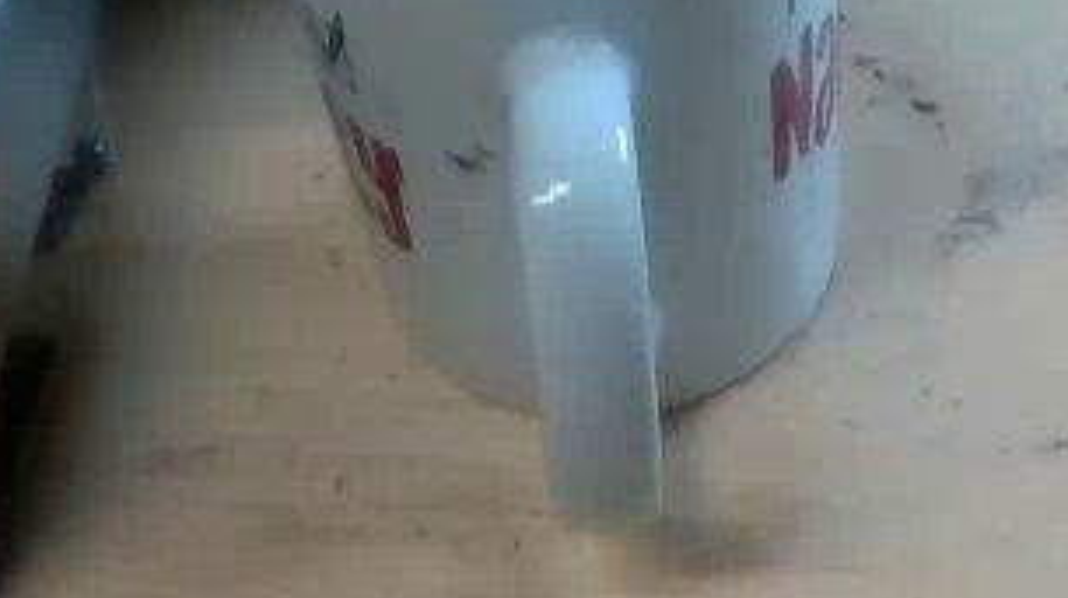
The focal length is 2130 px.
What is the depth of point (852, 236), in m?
0.366
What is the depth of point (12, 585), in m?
0.347
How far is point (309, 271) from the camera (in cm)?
38.0
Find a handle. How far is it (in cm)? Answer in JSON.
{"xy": [572, 159], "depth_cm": 27.0}
